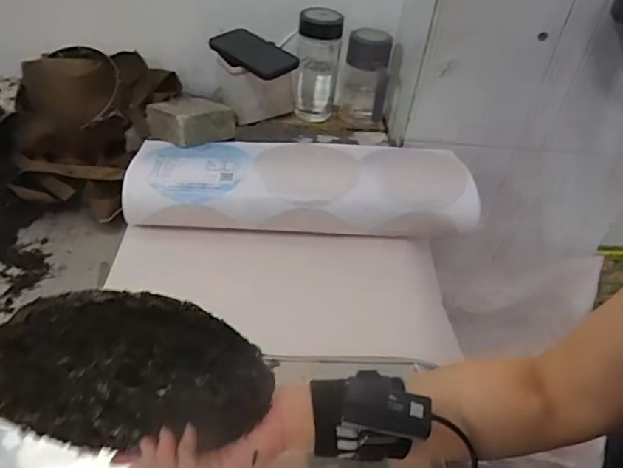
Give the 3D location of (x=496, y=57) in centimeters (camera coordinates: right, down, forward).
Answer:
(31.0, -29.6, 84.9)

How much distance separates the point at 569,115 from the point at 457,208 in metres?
0.292

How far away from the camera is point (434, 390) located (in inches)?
17.42

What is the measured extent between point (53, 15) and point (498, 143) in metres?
0.788

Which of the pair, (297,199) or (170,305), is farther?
(297,199)

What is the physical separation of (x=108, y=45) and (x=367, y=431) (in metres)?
0.801

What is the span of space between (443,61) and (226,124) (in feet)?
1.167

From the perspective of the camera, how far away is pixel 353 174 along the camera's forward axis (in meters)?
0.742

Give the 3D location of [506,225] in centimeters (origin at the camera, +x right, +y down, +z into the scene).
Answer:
(37.4, -1.6, 96.4)

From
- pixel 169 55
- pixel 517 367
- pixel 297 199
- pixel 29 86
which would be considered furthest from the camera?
pixel 169 55

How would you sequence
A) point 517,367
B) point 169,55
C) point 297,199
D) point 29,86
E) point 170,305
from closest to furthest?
point 170,305
point 517,367
point 297,199
point 29,86
point 169,55

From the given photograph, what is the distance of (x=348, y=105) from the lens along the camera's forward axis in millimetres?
981

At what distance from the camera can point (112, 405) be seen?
14.92 inches

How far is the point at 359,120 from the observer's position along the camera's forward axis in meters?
0.972

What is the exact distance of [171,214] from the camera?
70.4cm

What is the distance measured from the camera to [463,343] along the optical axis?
85.9cm

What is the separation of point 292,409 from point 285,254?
0.343 meters

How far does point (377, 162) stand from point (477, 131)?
229 millimetres

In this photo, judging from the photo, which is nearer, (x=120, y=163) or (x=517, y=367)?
(x=517, y=367)

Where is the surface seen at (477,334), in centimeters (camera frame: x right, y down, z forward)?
(28.4, 17.2, 85.9)

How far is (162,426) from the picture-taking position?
1.299 feet

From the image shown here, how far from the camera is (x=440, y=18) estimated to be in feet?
2.343

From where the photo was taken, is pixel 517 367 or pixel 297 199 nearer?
pixel 517 367
